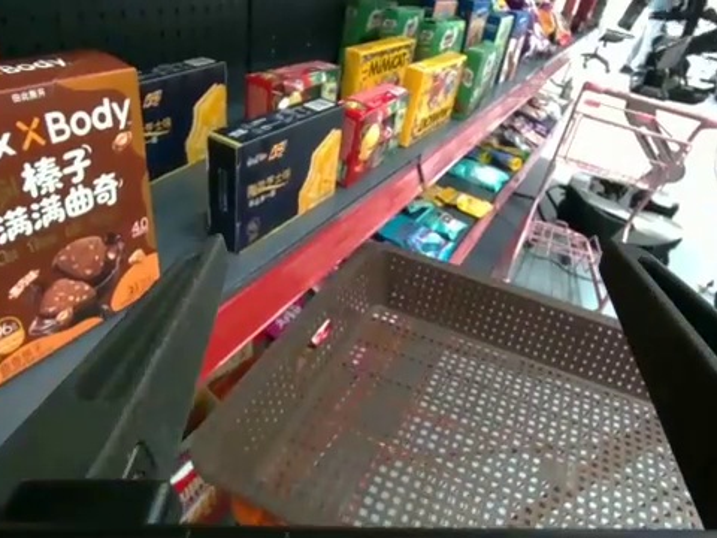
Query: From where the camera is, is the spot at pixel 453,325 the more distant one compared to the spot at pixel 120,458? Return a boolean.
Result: True
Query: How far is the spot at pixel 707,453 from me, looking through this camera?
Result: Roughly 79 mm
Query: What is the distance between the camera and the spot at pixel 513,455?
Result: Roughly 522 mm
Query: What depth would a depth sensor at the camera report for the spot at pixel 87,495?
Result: Roughly 64 mm
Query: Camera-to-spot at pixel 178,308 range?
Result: Roughly 99 mm
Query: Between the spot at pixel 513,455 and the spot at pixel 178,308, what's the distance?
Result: Roughly 507 mm
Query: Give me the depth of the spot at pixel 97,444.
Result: Roughly 72 mm
